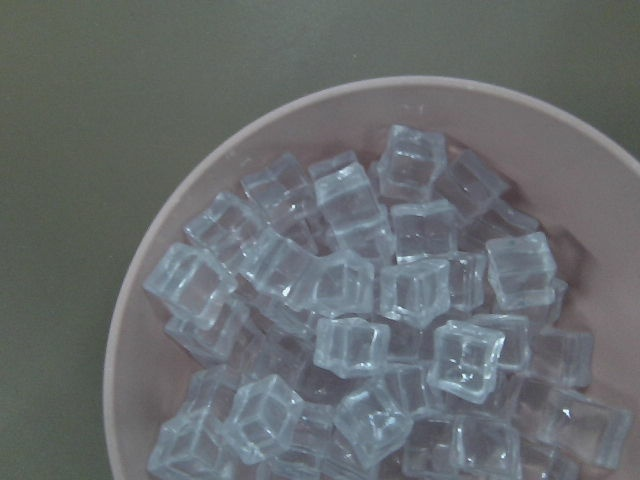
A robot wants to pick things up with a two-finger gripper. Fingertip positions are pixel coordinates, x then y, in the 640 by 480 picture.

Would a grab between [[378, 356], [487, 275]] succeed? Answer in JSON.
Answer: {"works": false, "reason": "slips"}

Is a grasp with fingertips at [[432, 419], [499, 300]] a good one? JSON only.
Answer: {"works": true}

